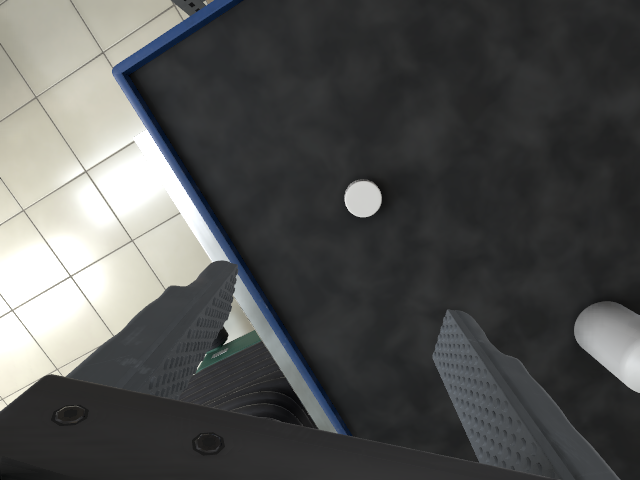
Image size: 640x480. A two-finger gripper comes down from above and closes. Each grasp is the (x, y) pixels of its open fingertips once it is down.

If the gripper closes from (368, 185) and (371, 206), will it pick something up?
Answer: No

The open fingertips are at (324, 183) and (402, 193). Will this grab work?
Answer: Yes

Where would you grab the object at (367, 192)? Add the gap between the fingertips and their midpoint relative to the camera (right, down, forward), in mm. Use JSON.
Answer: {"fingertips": [[335, 209], [389, 184]], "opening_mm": 55, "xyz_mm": [40, -41, 400]}

